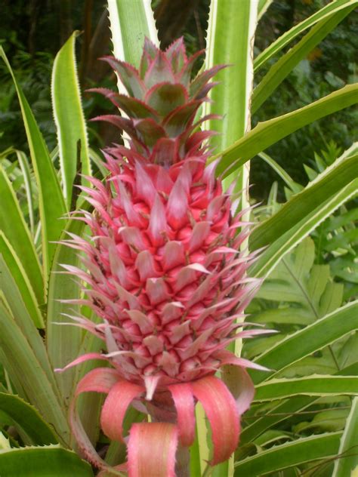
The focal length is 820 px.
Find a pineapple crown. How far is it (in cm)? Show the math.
Position in the image: (162, 103)
Edges: (146, 38), (168, 166)
Span in the image = sqrt((168 - 146)**2 + (166 - 38)**2) = 130 px
True span ~ 7.6 cm
Depth = focal length * true span / span in the image = 820 * 7.6 / 130 = 47.9 cm
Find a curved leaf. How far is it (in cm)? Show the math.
Position in the image: (69, 116)
Edges: (69, 207), (71, 35)
Span in the image = sqrt((71 - 69)**2 + (207 - 35)**2) = 172 px
True span ~ 15.6 cm
Depth = focal length * true span / span in the image = 820 * 15.6 / 172 = 74.4 cm
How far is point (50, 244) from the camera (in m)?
0.706
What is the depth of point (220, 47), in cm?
66.5
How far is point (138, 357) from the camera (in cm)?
48.2
